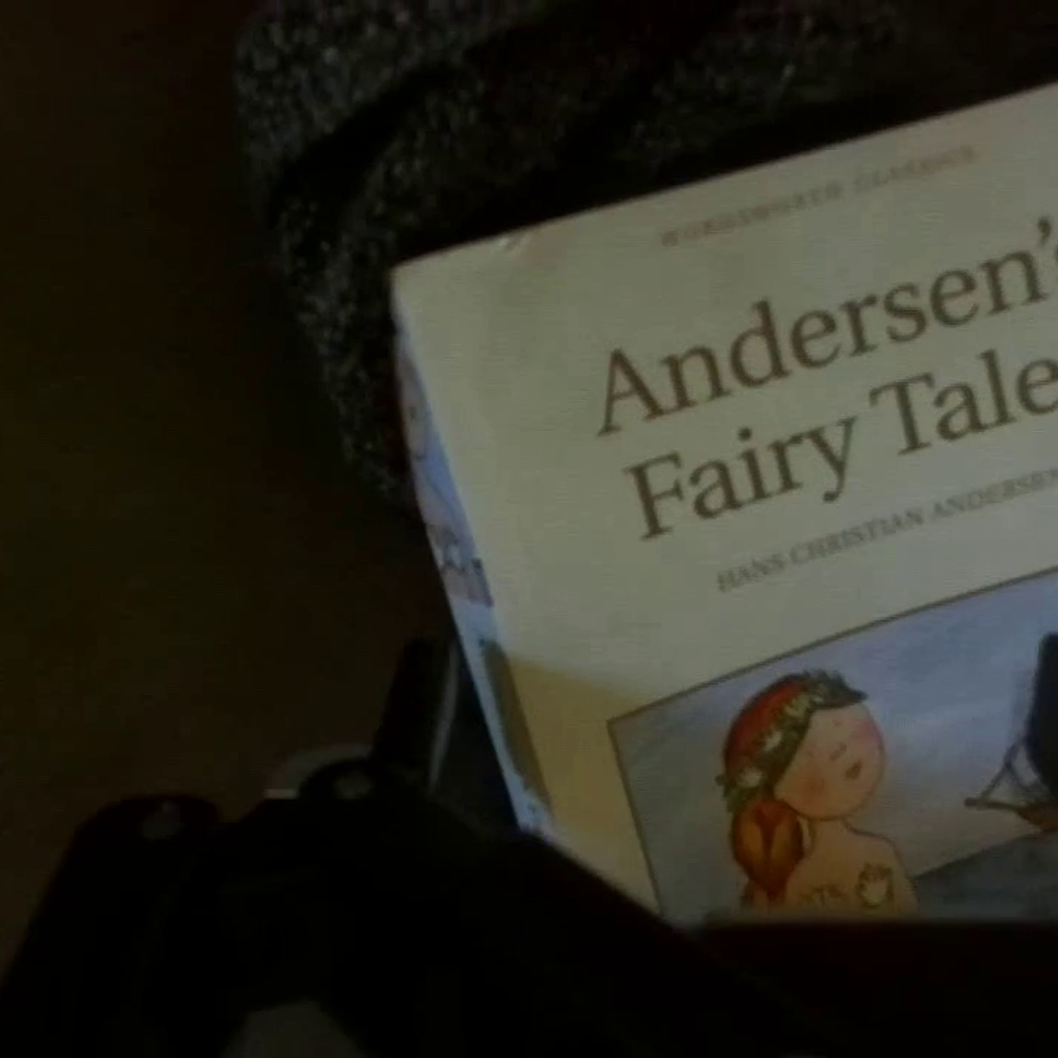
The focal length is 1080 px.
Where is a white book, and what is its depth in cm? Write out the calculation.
Location: (867, 368)
Endpoints: (789, 159), (993, 889)
Span in the image = sqrt((993 - 789)**2 + (889 - 159)**2) = 758 px
Physical span ~ 12.2 cm
Depth = focal length * physical span / span in the image = 1080 * 12.2 / 758 = 17.4 cm
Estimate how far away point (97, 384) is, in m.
0.162
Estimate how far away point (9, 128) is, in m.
0.160
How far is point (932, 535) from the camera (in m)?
0.168
